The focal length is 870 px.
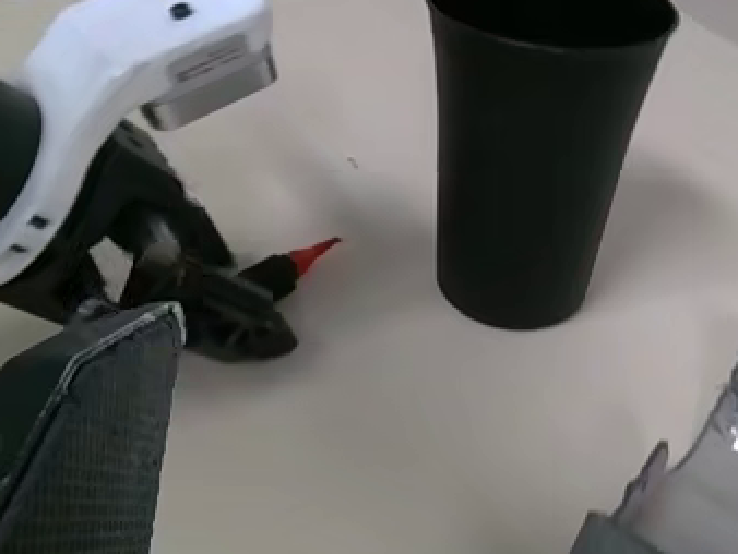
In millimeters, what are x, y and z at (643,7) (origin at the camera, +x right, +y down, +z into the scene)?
(92, -90, 284)

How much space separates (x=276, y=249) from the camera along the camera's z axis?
1.155ft

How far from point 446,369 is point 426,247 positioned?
0.07m

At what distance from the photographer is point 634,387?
0.29 metres

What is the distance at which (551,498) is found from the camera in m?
0.25

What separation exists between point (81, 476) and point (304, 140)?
361 mm

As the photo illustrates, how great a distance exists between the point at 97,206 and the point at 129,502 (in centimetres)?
17.5

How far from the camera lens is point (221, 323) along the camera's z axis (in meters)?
0.28

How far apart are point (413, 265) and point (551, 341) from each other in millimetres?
66

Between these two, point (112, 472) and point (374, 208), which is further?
point (374, 208)

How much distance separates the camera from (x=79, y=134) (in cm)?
23.0

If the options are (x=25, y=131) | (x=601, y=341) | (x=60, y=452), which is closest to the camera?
(x=60, y=452)

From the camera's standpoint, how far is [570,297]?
313 mm

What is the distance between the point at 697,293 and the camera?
334mm

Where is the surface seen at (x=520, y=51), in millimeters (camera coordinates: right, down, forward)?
(42, -63, 238)

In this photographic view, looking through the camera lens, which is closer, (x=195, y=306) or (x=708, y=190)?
(x=195, y=306)

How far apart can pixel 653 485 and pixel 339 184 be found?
200 mm

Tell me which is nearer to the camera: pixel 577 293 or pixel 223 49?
pixel 223 49

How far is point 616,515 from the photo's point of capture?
0.786 ft

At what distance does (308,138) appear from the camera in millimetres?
426

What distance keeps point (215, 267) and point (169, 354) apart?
0.626ft

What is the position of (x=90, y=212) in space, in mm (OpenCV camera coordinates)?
(-78, -18, 244)

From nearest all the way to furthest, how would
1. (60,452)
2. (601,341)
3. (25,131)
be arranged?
1. (60,452)
2. (25,131)
3. (601,341)
